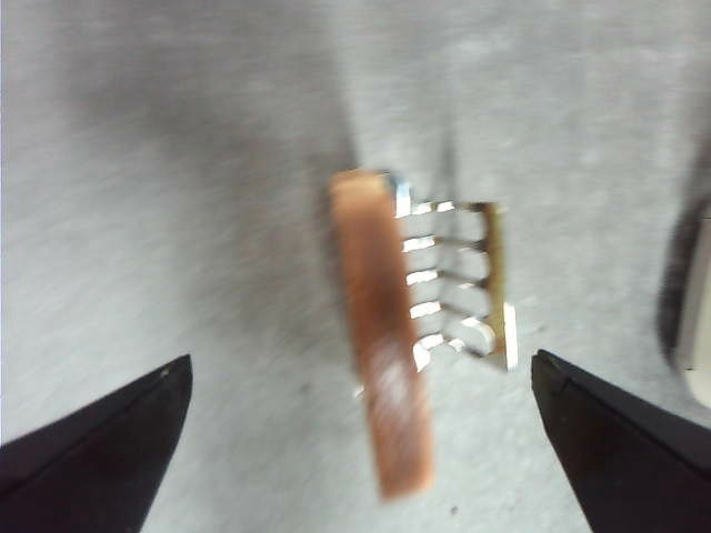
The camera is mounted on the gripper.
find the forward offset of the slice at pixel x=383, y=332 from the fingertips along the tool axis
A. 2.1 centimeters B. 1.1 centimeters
A
